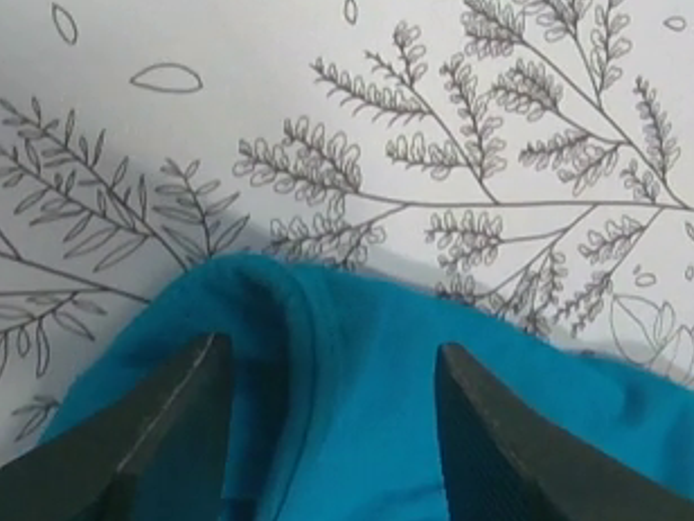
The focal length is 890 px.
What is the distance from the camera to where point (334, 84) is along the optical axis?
155mm

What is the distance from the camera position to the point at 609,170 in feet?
0.626

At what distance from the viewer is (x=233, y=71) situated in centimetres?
14.6

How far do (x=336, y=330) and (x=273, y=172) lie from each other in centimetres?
3.0

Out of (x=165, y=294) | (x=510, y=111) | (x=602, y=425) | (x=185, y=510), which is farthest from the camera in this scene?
(x=602, y=425)

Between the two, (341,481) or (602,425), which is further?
(602,425)

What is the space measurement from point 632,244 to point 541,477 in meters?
0.126

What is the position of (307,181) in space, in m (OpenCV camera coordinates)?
(-0.007, -0.014, 0.160)

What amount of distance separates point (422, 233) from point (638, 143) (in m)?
0.055

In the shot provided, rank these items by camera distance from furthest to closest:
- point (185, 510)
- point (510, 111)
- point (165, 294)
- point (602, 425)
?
point (602, 425) → point (510, 111) → point (165, 294) → point (185, 510)

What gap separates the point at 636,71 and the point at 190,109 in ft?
0.313

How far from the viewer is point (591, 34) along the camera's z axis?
0.175 m

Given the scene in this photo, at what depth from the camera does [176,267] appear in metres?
0.155

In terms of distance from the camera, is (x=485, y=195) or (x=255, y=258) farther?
(x=485, y=195)

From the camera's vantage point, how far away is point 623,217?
0.198 m

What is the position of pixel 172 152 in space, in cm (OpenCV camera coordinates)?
(-2.9, -1.8, 14.7)

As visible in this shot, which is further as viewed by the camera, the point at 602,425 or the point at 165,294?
the point at 602,425

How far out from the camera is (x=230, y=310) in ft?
0.504

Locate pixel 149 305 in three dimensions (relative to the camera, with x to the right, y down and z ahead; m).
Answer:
(-0.034, 0.008, 0.153)

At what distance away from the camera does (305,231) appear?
0.536 feet

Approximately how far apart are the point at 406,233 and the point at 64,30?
7.4cm

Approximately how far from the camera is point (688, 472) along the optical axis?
0.212 metres
